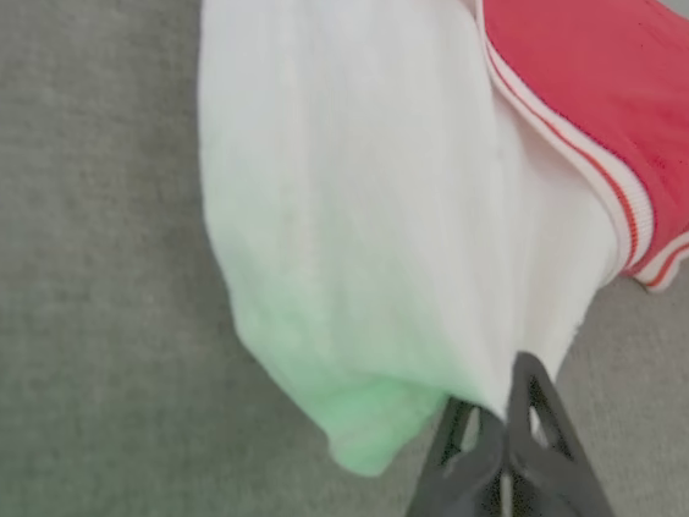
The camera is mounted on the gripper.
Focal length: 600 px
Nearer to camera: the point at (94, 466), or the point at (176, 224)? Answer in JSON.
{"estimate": "point at (94, 466)"}
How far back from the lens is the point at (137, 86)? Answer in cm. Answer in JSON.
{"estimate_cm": 15.9}
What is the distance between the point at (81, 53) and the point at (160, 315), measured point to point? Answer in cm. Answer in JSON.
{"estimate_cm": 6.4}
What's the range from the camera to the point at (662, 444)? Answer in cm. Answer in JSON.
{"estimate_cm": 19.3}
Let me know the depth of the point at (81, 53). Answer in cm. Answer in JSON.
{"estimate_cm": 15.7}
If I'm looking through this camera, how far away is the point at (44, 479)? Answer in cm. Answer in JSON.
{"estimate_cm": 12.3}
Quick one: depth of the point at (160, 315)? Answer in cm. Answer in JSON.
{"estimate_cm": 14.1}
